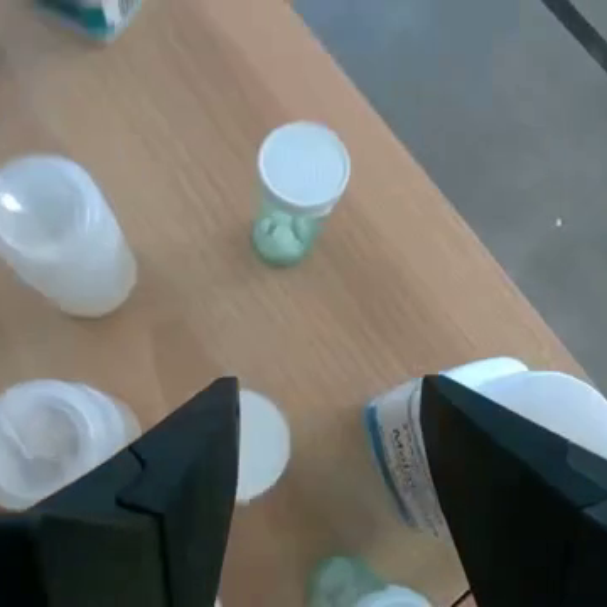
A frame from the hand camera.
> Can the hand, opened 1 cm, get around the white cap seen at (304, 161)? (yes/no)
no
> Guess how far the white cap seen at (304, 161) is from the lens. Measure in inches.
6.0
